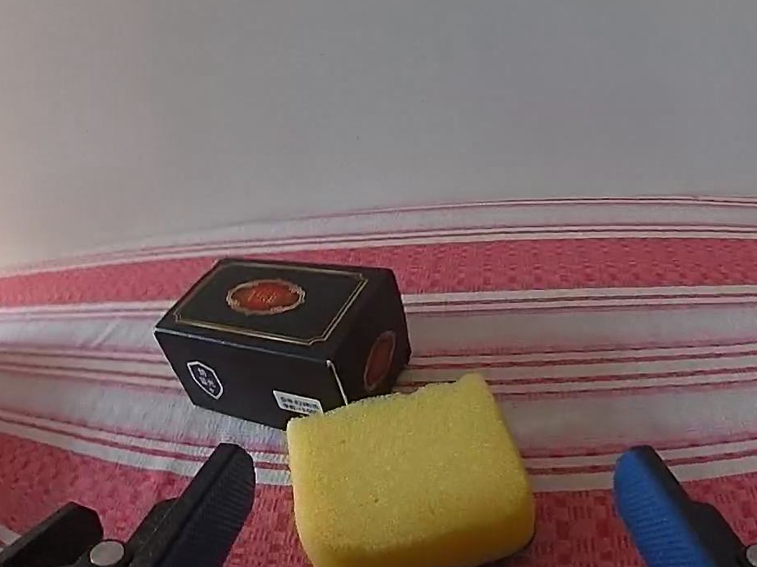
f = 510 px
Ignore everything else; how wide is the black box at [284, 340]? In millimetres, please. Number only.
70
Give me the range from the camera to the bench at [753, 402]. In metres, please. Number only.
0.18
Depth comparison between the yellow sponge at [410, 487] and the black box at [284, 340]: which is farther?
black box
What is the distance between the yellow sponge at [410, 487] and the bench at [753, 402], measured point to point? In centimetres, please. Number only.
15
